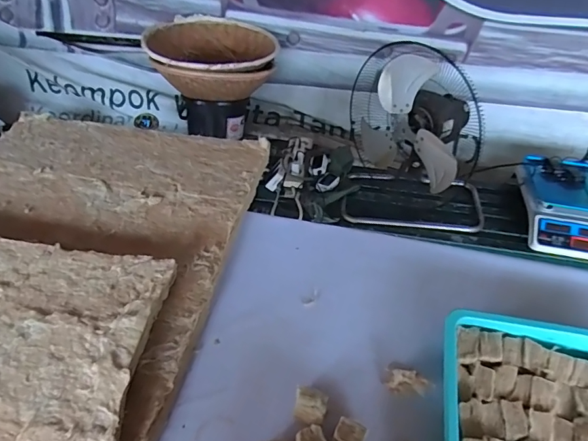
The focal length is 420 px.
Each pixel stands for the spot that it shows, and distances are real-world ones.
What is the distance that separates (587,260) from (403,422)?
0.907m

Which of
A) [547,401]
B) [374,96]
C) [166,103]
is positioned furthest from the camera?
[166,103]

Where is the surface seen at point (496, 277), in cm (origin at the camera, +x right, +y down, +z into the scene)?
(32.0, 9.0, 67.0)

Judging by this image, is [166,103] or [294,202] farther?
[166,103]

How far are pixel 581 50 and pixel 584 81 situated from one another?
100 millimetres

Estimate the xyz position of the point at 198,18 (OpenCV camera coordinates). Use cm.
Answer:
(-34.3, -72.6, 151.3)

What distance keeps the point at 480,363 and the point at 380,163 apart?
806 mm

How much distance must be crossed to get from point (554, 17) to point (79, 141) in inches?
53.49

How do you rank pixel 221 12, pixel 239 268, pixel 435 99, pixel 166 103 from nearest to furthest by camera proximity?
pixel 239 268, pixel 435 99, pixel 221 12, pixel 166 103

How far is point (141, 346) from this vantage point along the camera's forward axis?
53.5 cm

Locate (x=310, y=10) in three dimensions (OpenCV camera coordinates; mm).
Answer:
(56, -713, 1436)

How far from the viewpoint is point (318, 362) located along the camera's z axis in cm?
57.0

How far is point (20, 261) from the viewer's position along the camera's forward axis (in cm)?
61.8

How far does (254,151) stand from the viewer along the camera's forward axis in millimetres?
809

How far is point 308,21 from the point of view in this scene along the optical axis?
4.768 feet

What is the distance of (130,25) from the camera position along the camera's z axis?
5.534ft

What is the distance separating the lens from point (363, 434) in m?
0.480

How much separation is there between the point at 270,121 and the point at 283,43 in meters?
0.283

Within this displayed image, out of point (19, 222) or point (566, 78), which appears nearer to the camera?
point (19, 222)

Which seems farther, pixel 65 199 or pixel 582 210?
pixel 582 210

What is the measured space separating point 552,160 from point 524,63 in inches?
13.22

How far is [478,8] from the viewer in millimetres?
1296

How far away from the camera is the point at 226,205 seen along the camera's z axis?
0.707 m
